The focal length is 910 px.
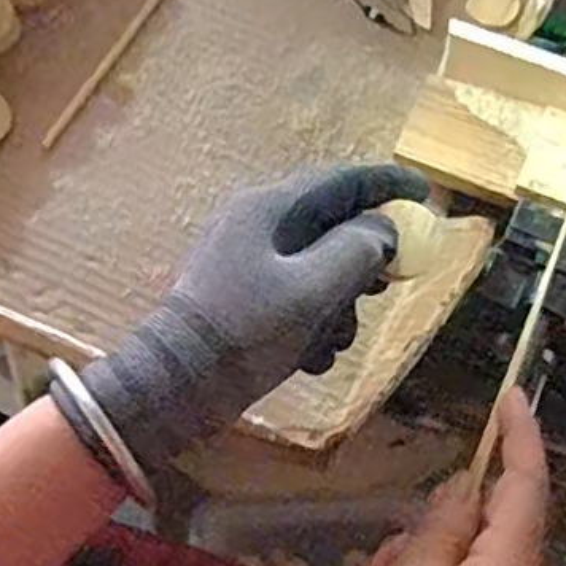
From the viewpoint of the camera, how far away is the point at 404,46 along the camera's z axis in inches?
22.46

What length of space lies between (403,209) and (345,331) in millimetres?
60

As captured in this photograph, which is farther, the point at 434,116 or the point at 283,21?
the point at 283,21

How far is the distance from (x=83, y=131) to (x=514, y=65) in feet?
0.85

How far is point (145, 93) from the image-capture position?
57.2 cm

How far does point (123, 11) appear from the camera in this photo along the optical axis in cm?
58.9

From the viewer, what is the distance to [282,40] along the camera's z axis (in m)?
0.58

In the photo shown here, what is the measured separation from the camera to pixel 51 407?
0.34 m

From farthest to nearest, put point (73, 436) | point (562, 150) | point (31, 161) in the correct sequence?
point (31, 161) → point (562, 150) → point (73, 436)

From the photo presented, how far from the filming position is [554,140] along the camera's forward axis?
51.1cm

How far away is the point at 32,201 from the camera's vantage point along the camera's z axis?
546mm

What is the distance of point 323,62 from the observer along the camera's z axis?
57.5cm

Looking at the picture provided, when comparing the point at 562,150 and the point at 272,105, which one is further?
the point at 272,105

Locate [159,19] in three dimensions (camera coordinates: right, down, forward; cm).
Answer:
(-7.8, -16.8, 58.9)

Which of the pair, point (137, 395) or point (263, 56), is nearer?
point (137, 395)

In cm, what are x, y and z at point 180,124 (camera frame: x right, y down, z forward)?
(-6.2, -9.7, 56.4)

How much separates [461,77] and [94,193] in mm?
226

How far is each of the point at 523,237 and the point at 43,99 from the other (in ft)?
0.99

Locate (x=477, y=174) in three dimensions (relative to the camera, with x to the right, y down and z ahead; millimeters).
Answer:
(112, -63, 519)

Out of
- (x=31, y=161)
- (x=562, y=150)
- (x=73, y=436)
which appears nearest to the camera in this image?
(x=73, y=436)

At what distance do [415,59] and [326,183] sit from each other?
21.6cm

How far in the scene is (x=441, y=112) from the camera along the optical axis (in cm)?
53.2

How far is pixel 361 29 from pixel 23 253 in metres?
0.25
